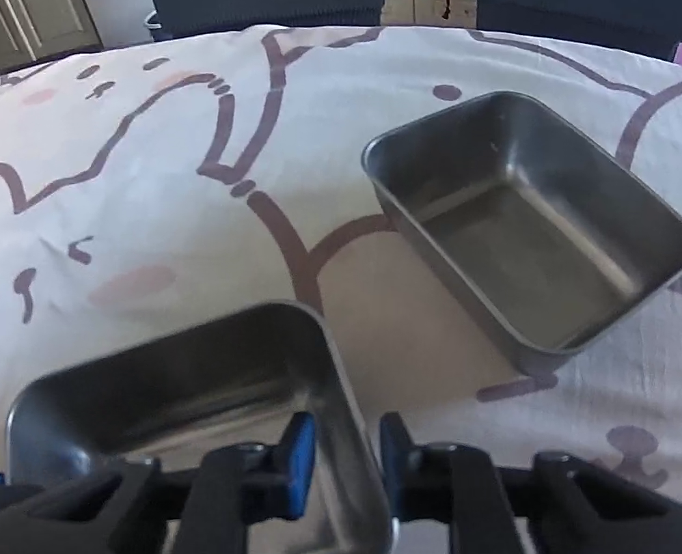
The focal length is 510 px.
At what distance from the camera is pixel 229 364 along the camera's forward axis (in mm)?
182

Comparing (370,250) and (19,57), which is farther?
(19,57)

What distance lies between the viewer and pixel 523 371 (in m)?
0.19

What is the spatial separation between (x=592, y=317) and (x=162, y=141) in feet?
0.95

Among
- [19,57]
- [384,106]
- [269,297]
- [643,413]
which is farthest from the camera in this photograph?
[19,57]

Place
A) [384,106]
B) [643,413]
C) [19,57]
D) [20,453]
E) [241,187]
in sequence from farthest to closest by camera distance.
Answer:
[19,57], [384,106], [241,187], [643,413], [20,453]

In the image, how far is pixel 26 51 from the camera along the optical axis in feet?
6.91

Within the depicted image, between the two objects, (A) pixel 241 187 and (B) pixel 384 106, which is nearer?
(A) pixel 241 187

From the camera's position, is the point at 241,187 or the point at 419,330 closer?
the point at 419,330

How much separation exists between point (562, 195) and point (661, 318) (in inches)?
3.19

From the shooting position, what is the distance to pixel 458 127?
247 millimetres

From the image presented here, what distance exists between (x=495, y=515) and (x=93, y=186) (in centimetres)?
32.8

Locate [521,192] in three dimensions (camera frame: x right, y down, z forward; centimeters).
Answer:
(9.8, -4.7, 26.2)

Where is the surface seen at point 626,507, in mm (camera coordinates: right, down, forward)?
(46, 37, 67)

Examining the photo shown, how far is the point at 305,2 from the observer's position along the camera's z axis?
0.74 meters

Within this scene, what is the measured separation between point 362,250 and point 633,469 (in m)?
0.16

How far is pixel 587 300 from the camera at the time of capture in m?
0.22

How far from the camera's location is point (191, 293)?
9.80 inches

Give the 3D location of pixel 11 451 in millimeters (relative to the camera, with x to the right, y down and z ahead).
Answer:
(-116, 59, 143)

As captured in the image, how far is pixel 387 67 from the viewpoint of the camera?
0.35 meters

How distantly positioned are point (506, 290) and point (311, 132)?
0.16m

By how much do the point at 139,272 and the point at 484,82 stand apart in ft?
0.85

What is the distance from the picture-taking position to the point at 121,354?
0.17 metres
